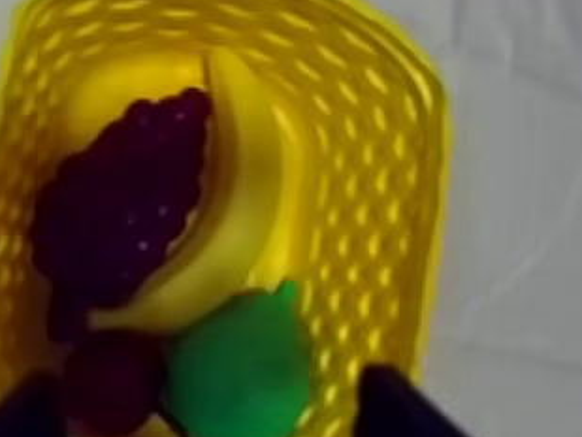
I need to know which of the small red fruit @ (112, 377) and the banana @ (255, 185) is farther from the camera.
banana
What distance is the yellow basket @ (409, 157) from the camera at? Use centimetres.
31.3
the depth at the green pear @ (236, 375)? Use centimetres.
30.0
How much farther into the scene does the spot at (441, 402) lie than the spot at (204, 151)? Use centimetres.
6.5
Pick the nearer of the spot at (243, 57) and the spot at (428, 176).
spot at (428, 176)
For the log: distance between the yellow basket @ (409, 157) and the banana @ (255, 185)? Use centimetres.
7.6
